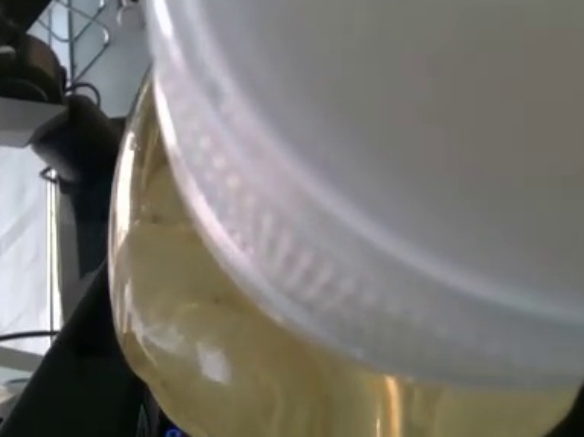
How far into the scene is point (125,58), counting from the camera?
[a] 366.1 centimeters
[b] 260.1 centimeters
b
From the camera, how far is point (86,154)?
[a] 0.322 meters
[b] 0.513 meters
b
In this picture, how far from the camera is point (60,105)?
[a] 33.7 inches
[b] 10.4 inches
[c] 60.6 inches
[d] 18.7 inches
d
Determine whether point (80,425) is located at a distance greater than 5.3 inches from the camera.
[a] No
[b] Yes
a
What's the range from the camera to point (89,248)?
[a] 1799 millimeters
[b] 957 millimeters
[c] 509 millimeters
c
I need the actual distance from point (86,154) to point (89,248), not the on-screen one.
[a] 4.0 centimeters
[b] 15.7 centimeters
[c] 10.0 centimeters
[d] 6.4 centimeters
c
